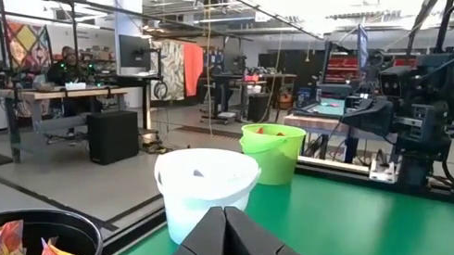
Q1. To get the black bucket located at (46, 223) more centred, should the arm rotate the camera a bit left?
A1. yes

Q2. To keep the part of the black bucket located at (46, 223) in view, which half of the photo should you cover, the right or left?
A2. right

